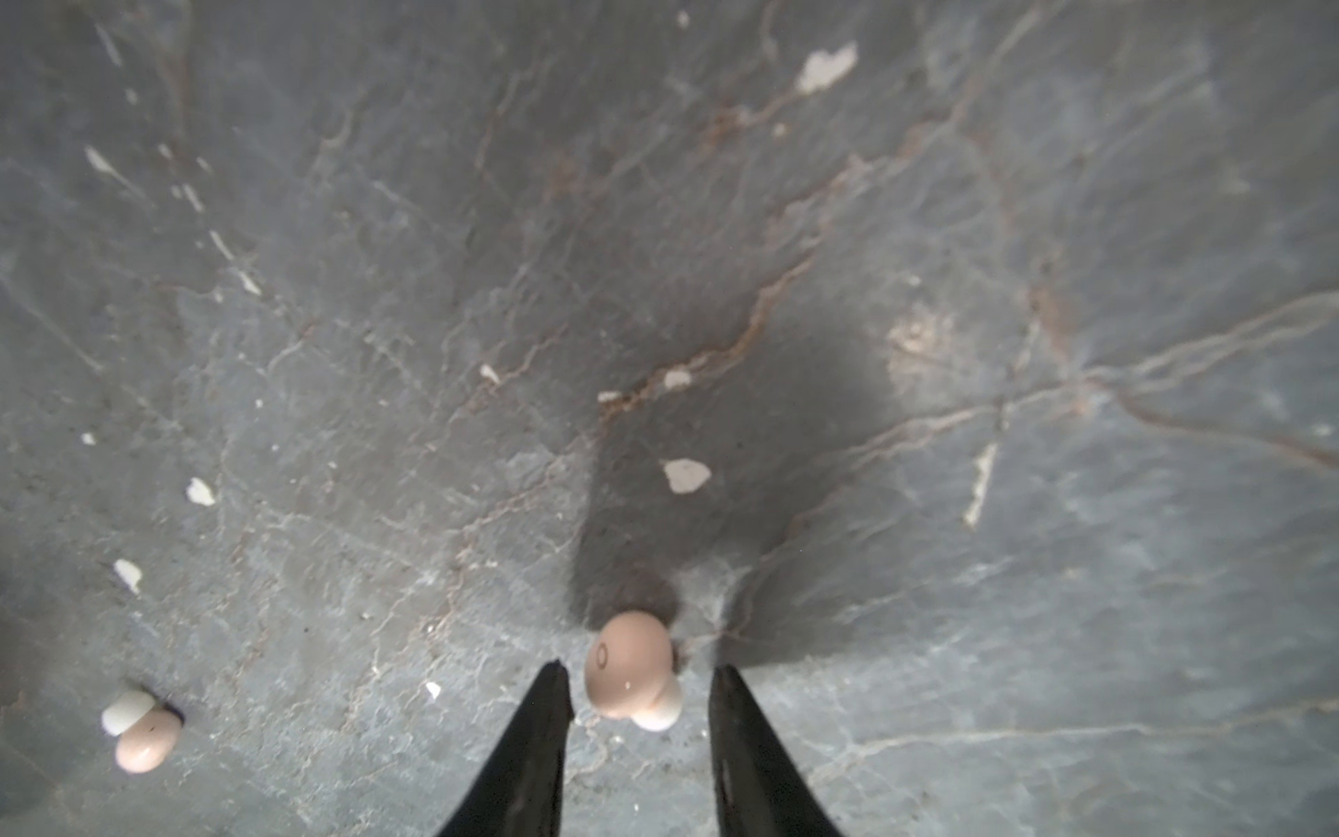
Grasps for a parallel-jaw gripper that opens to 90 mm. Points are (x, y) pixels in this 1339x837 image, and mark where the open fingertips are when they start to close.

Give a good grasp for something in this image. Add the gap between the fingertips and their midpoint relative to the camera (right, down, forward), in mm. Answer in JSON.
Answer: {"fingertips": [[588, 689], [720, 619]], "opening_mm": 40, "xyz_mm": [2, 47, 99]}

